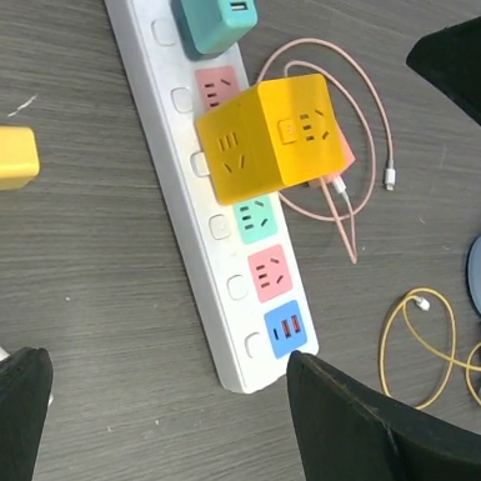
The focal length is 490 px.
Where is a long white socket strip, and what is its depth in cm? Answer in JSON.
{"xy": [159, 69], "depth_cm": 30.0}
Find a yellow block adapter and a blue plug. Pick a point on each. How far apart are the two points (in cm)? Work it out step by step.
Yellow block adapter: at (270, 140), depth ≈ 26.6 cm
Blue plug: at (211, 25), depth ≈ 27.9 cm
Gap across the image ≈ 7.7 cm
Depth gap = 27.9 − 26.6 = 1.3 cm
Total distance = √(gap across the image² + depth gap²) = √(7.7² + 1.3²) = 7.8 cm
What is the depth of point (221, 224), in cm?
32.1
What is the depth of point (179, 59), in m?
0.307
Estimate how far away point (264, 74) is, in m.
0.382
